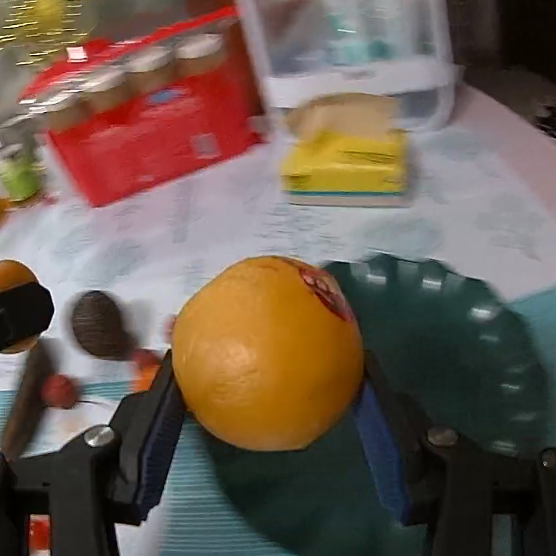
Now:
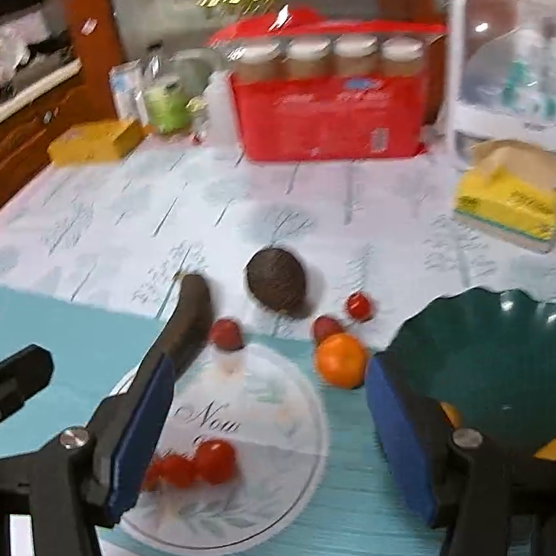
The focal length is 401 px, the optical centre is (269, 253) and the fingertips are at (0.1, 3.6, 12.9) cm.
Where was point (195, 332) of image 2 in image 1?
[36, 395]
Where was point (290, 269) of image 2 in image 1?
[101, 310]
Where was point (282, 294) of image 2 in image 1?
[99, 338]
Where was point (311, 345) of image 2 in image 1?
[140, 383]
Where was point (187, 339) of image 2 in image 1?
[31, 404]
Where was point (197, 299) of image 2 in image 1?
[36, 362]
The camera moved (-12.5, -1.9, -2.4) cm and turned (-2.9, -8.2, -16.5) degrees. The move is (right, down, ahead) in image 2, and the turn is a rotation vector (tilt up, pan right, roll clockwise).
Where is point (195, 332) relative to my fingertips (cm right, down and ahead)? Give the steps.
Match in image 1: (36, 395)
Lens distortion: too large to triangulate
Estimated depth: about 36.5 cm
Right of the camera: about -6.9 cm
Down from the camera: about 7.3 cm
From the fingertips = (right, down, depth) - fingertips = (-6.9, 7.3, 36.5) - (0.1, 3.6, 12.9) = (-7.0, 3.7, 23.6) cm
Would the fingertips close on that exact spot? no
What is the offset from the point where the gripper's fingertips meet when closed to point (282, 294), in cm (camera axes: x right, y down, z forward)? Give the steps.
Match in image 1: (99, 338)
Lens distortion: too large to triangulate
Estimated depth: about 36.5 cm
Right of the camera = (x - centre x) * depth / focal length = (282 - 269) * 36.5 / 401 = 1.2 cm
Down from the camera = (y - centre y) * depth / focal length = (294 - 253) * 36.5 / 401 = 3.7 cm
From the fingertips = (right, down, depth) - fingertips = (1.2, 3.7, 36.5) - (0.1, 3.6, 12.9) = (1.1, 0.1, 23.6) cm
Would the fingertips close on that exact spot? no
